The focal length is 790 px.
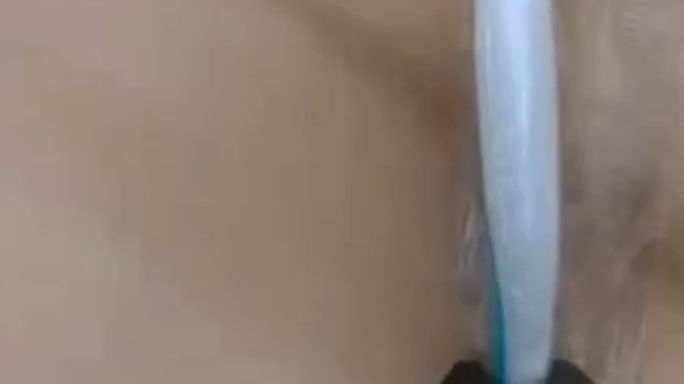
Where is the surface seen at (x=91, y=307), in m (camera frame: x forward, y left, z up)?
(0.108, 0.032, -0.015)

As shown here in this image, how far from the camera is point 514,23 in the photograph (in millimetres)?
92

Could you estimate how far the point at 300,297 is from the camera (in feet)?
0.341

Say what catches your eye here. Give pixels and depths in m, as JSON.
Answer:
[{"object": "slim white-and-blue wrapped toothbrush", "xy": [507, 207], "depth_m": 0.096}]

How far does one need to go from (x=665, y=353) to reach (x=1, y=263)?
0.088 m

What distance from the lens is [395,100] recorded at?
97mm

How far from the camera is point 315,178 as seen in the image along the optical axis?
3.95 inches

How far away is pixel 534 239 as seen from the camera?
96mm

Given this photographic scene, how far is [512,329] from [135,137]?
0.053m

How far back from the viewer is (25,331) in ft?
0.361

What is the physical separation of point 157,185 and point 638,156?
60mm

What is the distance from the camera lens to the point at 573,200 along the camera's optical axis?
9.7 centimetres

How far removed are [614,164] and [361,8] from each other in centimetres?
3.6

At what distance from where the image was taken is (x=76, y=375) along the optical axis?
0.111 metres

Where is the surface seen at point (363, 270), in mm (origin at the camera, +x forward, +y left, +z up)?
(102, -3, -10)
